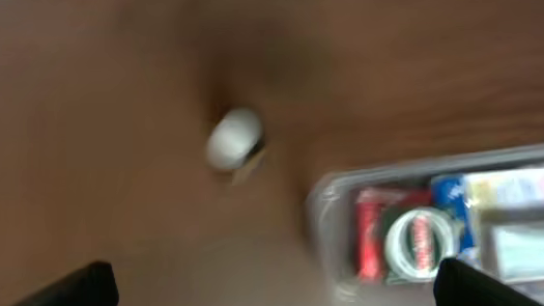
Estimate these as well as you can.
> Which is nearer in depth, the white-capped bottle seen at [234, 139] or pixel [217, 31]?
white-capped bottle seen at [234, 139]
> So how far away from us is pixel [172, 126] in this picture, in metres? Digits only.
0.374
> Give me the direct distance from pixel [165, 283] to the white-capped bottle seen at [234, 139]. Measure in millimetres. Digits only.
188
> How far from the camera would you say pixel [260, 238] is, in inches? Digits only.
13.8
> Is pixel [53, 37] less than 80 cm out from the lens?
yep
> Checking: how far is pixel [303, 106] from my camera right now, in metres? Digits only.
0.377
